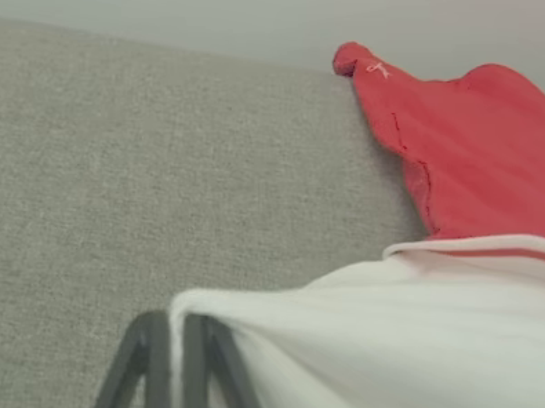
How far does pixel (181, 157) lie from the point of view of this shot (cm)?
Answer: around 28.7cm
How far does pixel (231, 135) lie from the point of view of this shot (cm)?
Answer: around 30.9cm
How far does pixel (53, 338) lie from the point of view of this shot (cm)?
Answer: around 19.8cm
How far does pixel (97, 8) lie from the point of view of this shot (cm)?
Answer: around 52.9cm
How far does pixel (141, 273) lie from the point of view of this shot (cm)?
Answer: around 22.6cm
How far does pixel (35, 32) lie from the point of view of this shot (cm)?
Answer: around 36.5cm
